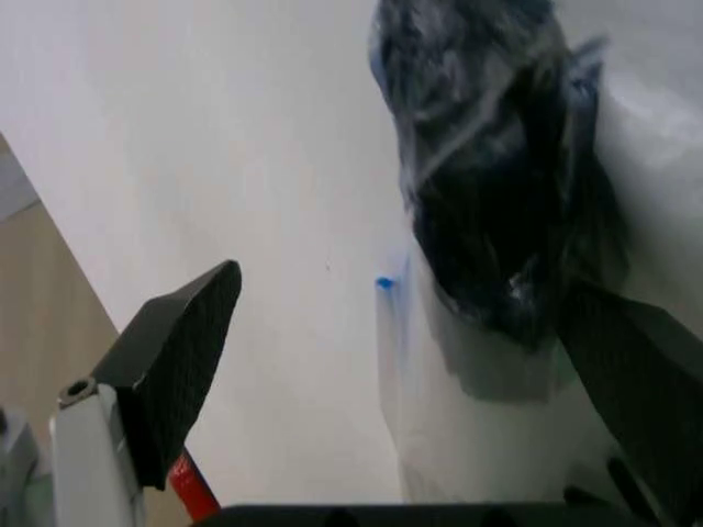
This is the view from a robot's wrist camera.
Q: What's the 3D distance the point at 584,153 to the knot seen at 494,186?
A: 0.023 meters.
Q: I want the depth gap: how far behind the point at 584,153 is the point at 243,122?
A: 0.140 meters.
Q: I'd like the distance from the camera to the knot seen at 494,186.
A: 0.101 meters.
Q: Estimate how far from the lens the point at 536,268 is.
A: 0.107 meters.
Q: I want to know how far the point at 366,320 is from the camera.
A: 0.225 meters.
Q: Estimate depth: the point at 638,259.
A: 0.101 meters.
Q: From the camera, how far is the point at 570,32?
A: 0.110 meters.
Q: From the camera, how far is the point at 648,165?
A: 0.096 meters.
